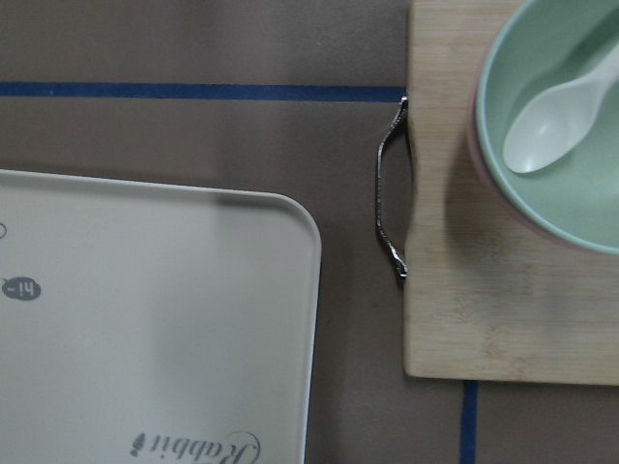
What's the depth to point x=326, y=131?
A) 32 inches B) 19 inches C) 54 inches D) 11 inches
D

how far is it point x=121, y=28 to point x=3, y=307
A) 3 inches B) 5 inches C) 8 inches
C

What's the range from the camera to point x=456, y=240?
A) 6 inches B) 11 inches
B

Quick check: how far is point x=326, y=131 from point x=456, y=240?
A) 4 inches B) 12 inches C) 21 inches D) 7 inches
A

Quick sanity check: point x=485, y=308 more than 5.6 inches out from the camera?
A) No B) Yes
B

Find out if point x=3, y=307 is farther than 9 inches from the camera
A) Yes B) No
A

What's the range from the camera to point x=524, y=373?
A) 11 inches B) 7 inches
A

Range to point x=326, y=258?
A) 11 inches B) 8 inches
A

